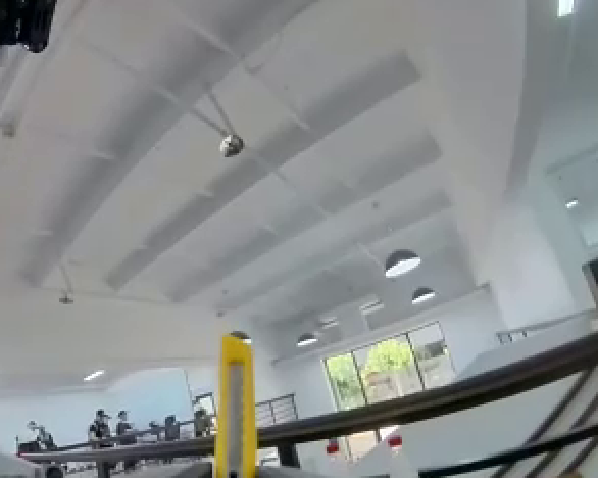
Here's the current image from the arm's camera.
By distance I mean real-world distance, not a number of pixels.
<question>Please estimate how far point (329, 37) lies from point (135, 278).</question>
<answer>approx. 4.26 m</answer>
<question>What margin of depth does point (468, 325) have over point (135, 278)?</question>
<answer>approx. 1.92 m</answer>
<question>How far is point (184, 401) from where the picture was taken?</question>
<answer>approx. 5.61 m</answer>
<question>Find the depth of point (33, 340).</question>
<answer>approx. 3.29 m</answer>
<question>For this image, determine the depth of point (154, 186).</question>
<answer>approx. 3.47 m</answer>
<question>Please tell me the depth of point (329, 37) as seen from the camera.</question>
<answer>approx. 2.69 m</answer>
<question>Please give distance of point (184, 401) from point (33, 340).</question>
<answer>approx. 3.47 m</answer>
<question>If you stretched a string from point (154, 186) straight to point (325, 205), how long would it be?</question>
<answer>approx. 2.57 m</answer>
